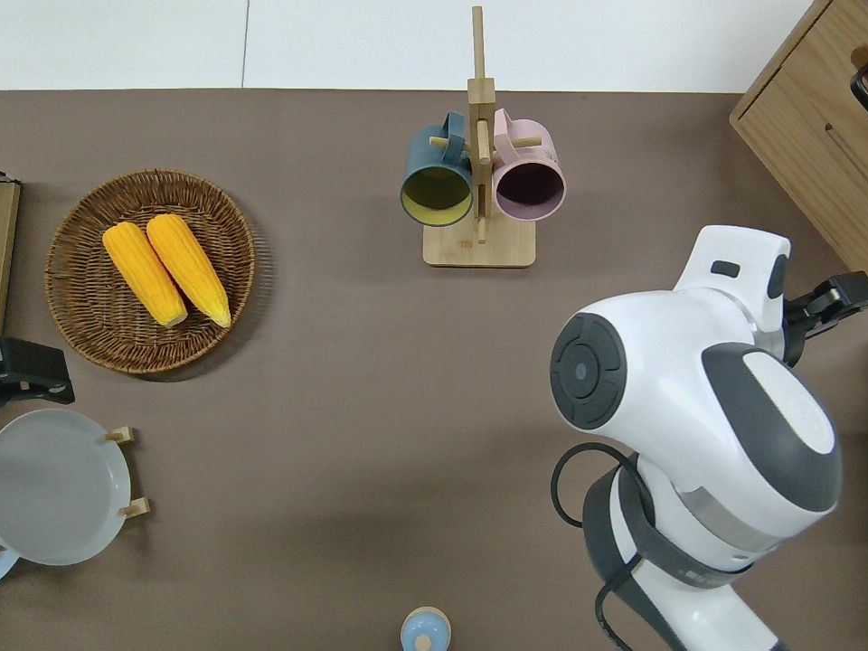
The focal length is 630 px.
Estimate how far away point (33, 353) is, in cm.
45.4
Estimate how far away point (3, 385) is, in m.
0.459
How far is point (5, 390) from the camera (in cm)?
45.9
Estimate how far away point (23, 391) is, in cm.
46.7
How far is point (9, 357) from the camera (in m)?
0.432
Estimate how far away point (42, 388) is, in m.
0.477
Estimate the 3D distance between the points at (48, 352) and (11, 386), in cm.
3.4
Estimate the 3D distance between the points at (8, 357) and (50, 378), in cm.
3.6
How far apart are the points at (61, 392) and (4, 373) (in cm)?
8.1
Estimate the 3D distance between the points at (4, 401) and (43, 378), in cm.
3.2
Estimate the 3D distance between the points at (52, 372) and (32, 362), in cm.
1.9
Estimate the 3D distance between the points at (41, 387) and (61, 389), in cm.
2.3
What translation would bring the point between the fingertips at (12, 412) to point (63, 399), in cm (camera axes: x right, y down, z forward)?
4.9, -1.2, -0.9
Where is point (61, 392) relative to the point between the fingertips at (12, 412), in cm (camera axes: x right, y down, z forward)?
5.1, -1.8, -1.4
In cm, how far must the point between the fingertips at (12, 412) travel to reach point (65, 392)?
5.6
